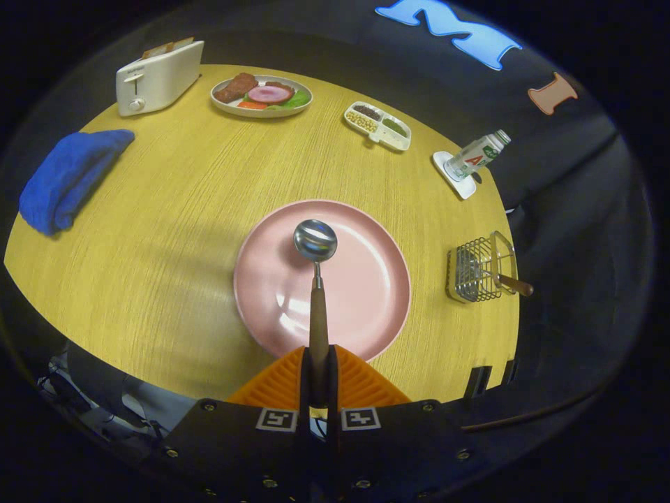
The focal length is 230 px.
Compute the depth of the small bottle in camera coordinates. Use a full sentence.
The range from the camera to the small bottle is 402 mm.
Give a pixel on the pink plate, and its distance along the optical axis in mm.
x=359, y=293, 257 mm
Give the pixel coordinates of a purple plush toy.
No purple plush toy in view, so I can't say.
